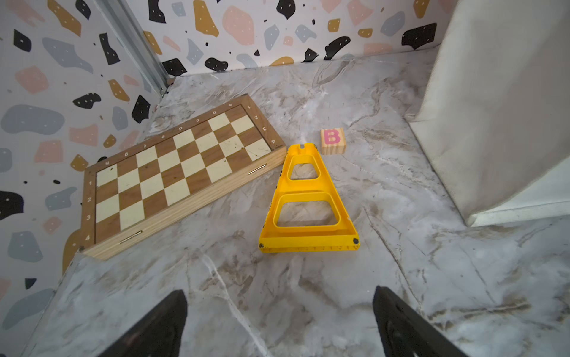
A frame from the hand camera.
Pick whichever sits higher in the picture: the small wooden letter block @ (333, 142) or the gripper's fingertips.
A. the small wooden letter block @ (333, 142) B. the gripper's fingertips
A. the small wooden letter block @ (333, 142)
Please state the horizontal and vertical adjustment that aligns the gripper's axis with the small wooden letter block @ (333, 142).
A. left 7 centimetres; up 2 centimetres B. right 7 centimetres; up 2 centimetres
B. right 7 centimetres; up 2 centimetres
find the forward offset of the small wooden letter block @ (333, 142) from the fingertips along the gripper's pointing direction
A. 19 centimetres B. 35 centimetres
A. 19 centimetres
